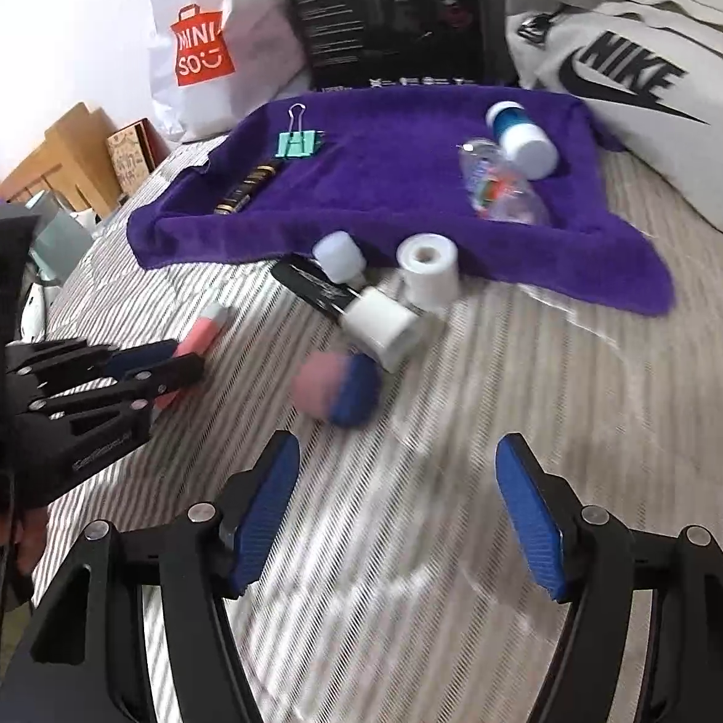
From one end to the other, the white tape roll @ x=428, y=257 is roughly 4.1 centimeters.
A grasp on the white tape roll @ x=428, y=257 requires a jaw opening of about 2.8 centimeters.
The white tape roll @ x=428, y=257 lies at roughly 19.6 centimeters from the camera.
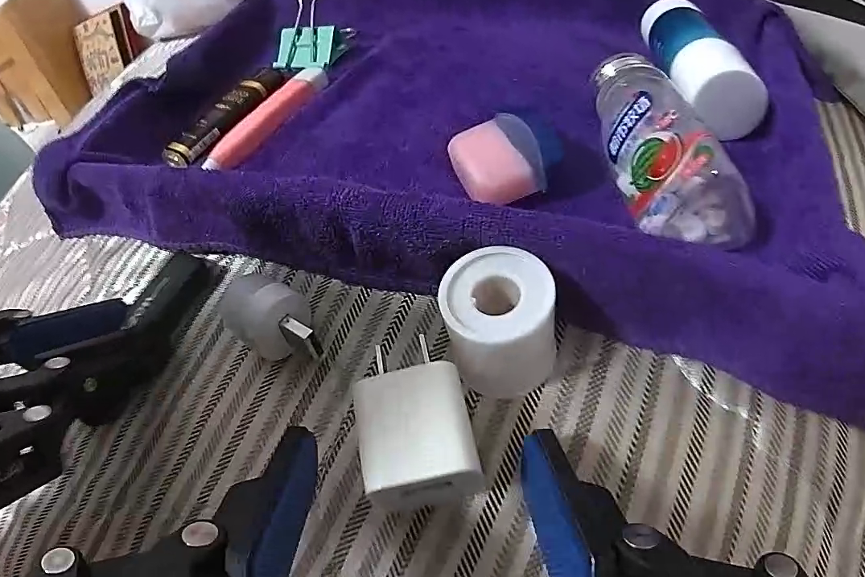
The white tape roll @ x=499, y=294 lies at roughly 12.3 centimeters from the camera.
